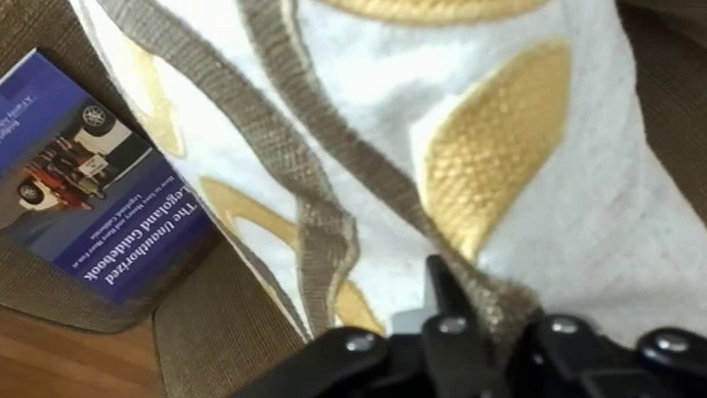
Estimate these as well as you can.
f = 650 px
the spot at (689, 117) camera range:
49.8 centimeters
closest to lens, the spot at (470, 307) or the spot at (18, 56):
the spot at (470, 307)
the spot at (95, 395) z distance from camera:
150.3 centimeters
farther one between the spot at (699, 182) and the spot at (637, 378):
the spot at (699, 182)
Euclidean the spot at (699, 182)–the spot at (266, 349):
39.5 centimeters
